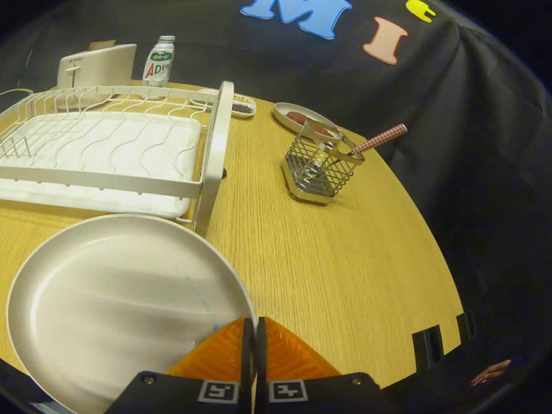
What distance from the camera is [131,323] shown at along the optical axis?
0.389ft

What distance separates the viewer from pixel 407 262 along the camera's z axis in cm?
32.3

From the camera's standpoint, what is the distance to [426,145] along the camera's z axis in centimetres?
82.2

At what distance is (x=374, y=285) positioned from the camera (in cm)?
25.6

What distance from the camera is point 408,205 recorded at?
497 mm

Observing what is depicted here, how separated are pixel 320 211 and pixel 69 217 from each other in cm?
31.7

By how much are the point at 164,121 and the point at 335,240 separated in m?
0.35

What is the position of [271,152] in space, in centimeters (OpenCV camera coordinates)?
(-0.6, -11.4, 41.0)

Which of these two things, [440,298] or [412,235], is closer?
[440,298]

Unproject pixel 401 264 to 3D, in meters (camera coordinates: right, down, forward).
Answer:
(0.199, 0.096, 0.313)

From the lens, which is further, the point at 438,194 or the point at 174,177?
the point at 438,194

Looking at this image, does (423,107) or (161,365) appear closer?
(161,365)

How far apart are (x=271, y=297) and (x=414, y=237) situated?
343mm

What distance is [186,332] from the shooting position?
0.13 metres

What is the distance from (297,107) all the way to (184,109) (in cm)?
33.5

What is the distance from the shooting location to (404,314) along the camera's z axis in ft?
0.79

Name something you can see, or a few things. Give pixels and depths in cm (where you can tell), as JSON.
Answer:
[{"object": "small wire basket", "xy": [319, 169]}, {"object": "small metal dish", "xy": [299, 118]}, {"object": "white wire dish rack", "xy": [83, 144]}, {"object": "checked handle", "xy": [379, 139]}, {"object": "wooden table", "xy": [337, 263], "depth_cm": 25.9}, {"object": "bottle", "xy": [158, 60]}]

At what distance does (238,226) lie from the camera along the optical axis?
9.65 inches
